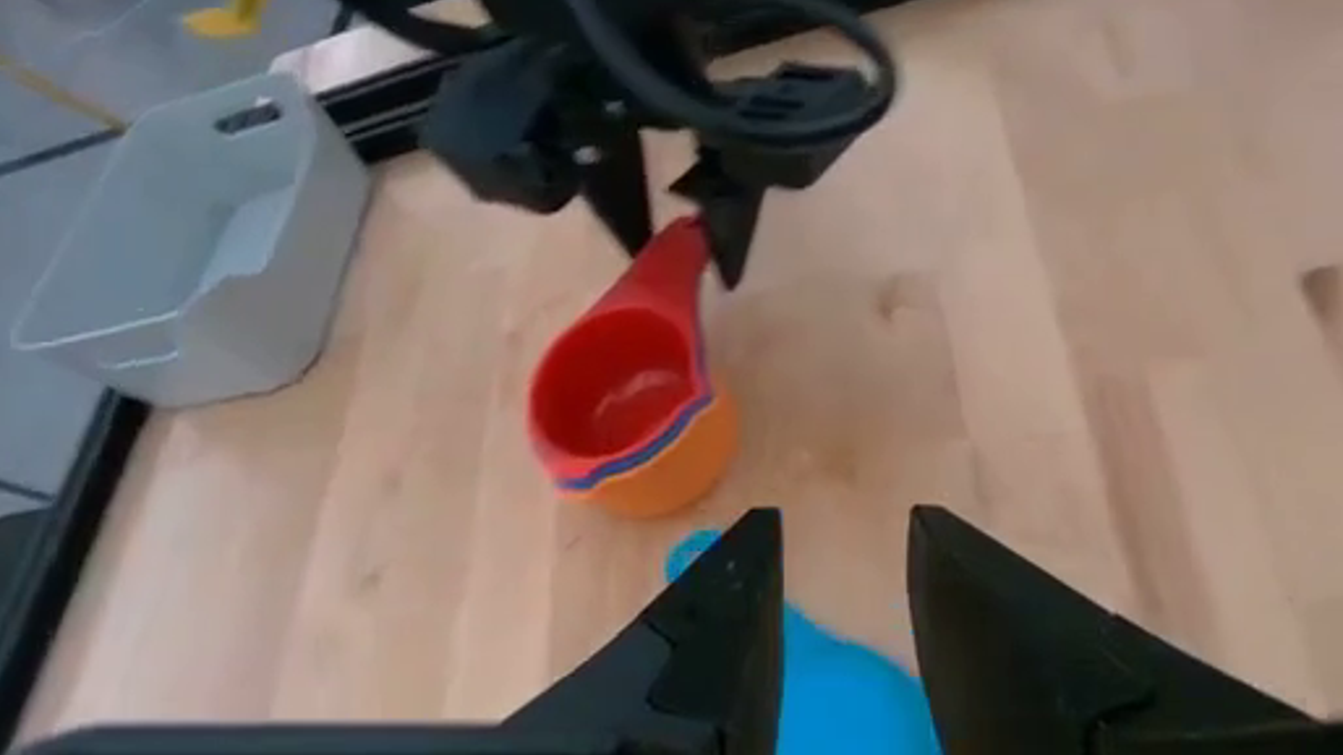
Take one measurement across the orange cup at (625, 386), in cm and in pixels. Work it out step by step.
Real span ≈ 9.7 cm
Edges: (608, 290), (650, 516)
Span in the image = √((650 - 608)² + (516 - 290)²) = 230 px
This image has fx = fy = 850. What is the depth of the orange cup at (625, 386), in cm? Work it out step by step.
Depth = focal length × real span / span in the image = 850 × 9.7 / 230 = 35.8 cm
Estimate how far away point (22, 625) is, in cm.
43.9
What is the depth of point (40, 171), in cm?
269.9
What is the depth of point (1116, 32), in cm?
43.4
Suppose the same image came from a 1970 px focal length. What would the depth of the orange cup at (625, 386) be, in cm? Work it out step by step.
Depth = focal length × real span / span in the image = 1970 × 9.7 / 230 = 83.1 cm
